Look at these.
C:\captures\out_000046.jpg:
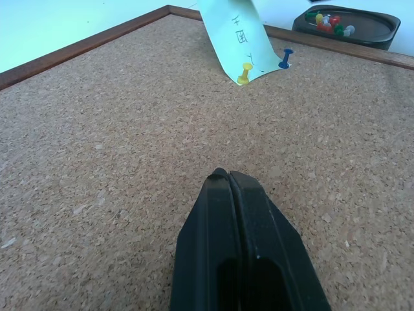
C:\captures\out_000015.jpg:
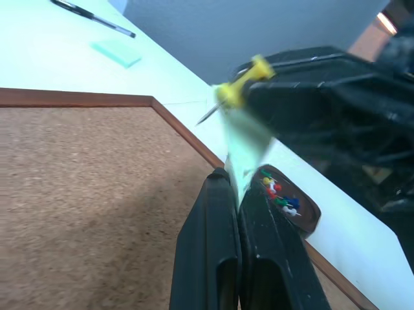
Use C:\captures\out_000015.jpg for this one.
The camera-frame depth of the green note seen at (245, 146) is 7.7 centimetres.
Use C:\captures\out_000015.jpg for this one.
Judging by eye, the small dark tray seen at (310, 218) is 28.4 centimetres from the camera.
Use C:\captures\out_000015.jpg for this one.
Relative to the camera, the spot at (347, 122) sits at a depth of 6.7 centimetres.
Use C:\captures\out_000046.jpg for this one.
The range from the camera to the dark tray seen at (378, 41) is 21.7 centimetres.
